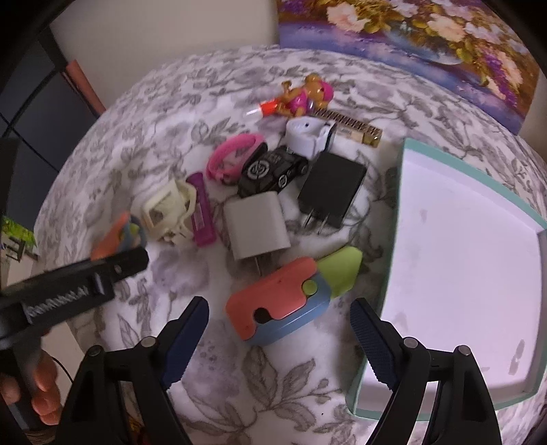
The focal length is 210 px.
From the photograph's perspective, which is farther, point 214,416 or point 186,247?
point 186,247

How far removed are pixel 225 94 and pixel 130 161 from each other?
0.567ft

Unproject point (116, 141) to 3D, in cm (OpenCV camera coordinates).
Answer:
(-31.1, -19.2, 28.4)

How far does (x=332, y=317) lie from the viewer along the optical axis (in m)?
0.143

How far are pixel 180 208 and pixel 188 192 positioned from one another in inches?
0.77

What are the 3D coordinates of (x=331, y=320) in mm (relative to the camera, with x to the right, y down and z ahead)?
(39, 58, 142)

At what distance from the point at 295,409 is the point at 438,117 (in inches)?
15.18

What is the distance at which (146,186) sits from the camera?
217 mm

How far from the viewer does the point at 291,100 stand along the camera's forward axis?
7.53 inches

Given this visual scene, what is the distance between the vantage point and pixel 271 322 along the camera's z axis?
129mm

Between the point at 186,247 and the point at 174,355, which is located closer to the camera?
the point at 174,355

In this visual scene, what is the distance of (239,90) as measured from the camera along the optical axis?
26.4 cm

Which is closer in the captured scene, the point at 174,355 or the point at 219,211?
the point at 174,355

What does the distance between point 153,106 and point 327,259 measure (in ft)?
1.422

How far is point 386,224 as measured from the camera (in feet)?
0.527

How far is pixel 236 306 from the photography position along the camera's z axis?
135mm

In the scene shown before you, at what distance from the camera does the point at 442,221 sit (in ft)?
0.493
